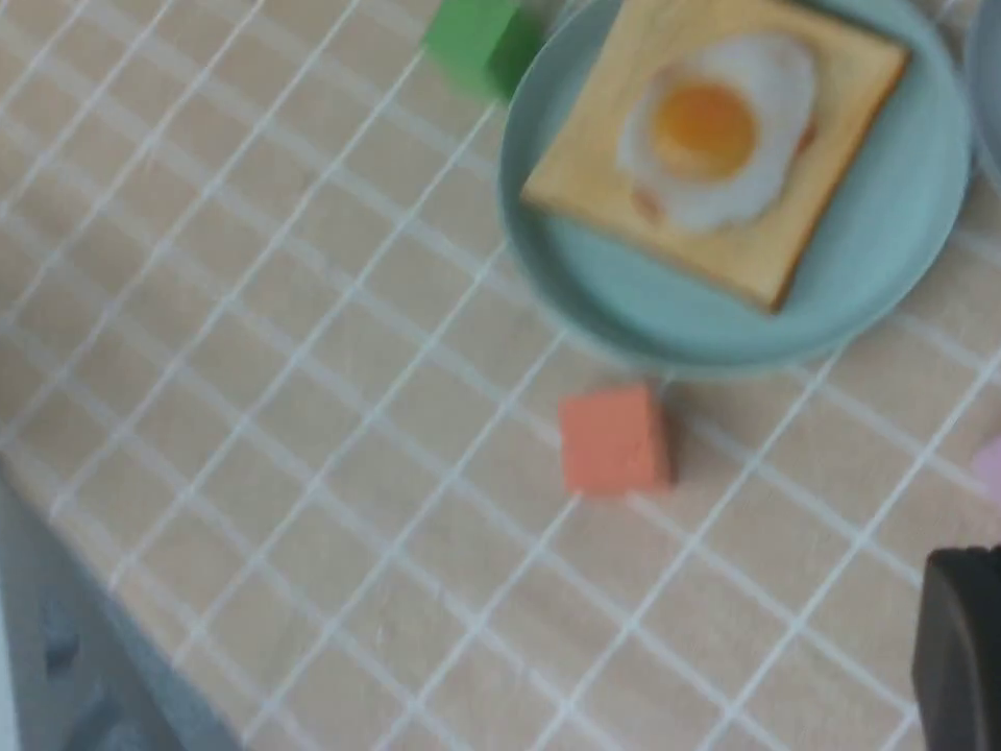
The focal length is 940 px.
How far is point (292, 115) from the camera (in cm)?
46.4
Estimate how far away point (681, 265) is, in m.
0.37
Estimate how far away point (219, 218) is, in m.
0.46
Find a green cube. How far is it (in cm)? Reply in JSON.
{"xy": [482, 38], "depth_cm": 40.8}
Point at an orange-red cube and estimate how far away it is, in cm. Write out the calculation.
Pixel: (612, 420)
Opposite edges: (605, 391), (621, 493)
Span in the image = sqrt((621 - 605)**2 + (493 - 391)**2) = 103 px
Physical span ~ 3.9 cm
Distance = focal length * physical span / span in the image = 940 * 3.9 / 103 = 35.6 cm
